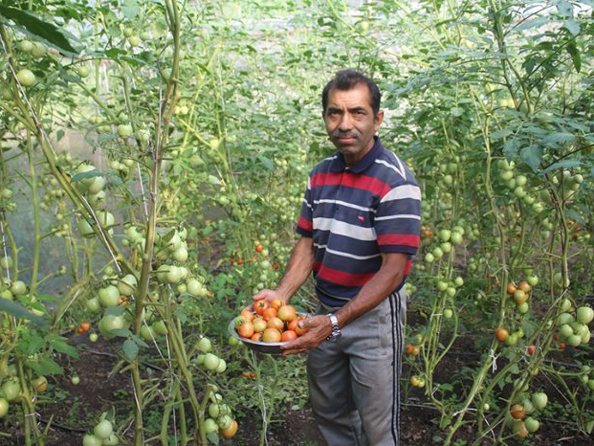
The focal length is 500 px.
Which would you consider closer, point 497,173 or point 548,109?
point 548,109

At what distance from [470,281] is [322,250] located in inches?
38.0

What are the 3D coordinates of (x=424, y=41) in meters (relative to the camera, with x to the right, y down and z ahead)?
(0.92, -1.31, 3.58)

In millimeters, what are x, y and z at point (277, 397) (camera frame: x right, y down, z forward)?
(-106, 963, 2736)

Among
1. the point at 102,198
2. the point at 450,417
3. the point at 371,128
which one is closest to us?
the point at 102,198

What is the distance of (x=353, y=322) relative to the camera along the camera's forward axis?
6.29ft

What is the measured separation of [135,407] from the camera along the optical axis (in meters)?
1.46

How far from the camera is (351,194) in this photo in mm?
1894

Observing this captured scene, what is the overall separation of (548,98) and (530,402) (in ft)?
5.29

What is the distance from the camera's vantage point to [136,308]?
1.30 m

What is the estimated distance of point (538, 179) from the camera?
202 cm

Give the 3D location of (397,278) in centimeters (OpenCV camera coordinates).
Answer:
(35, 19, 175)

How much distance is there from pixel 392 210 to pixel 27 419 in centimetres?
145

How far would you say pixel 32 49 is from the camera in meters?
1.41

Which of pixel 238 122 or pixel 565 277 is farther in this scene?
pixel 238 122

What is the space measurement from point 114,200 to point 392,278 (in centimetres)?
342

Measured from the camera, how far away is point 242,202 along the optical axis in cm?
291

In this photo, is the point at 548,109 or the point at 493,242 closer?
the point at 548,109

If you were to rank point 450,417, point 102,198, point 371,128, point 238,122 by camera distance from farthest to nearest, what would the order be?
point 238,122, point 450,417, point 371,128, point 102,198

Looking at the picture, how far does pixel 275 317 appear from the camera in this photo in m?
1.82

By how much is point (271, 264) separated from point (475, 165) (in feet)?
4.82

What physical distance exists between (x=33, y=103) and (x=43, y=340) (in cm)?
70

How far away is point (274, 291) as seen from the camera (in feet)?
6.92
